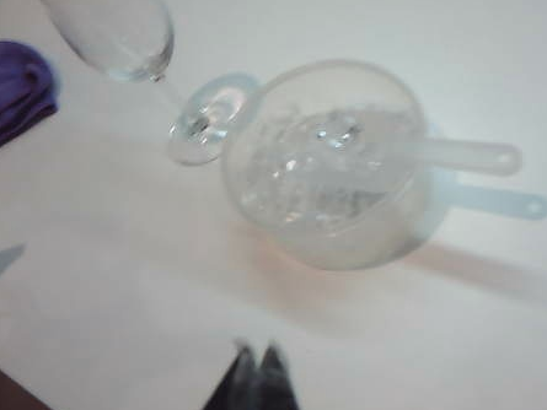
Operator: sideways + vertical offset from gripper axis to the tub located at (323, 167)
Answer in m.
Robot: right 0.011, then down 0.148
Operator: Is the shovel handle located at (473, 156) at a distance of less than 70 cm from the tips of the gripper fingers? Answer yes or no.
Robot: yes
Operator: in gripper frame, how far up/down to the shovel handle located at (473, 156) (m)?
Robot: down 0.145
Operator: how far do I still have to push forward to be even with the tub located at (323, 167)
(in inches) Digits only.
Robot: 10.8
